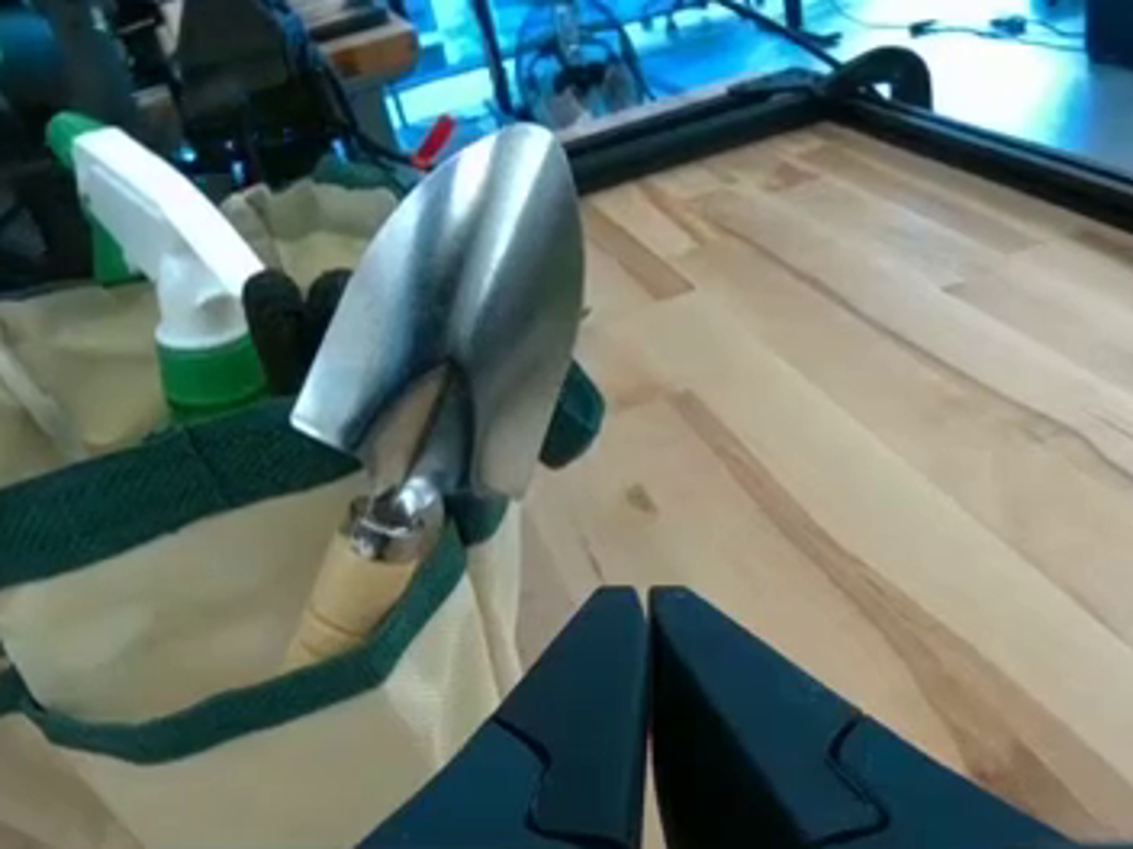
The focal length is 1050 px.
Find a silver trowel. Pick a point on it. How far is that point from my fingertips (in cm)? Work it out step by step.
Where the fingertips would meet: pixel (662, 644), depth: about 10.9 cm
Silver trowel: pixel (426, 400), depth: about 18.2 cm
Forward = object depth - fingertip depth = 18.2 - 10.9 = 7.3 cm
Right of the fingertips: about -3.4 cm
Down from the fingertips: about -3.0 cm
Total distance = sqrt(forward^2 + right^2 + down^2) = sqrt(7.3^2 + (-3.4)^2 + (-3.0)^2) = 8.6 cm
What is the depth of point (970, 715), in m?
0.281
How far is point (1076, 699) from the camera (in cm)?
27.7
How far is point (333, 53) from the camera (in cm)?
160.1
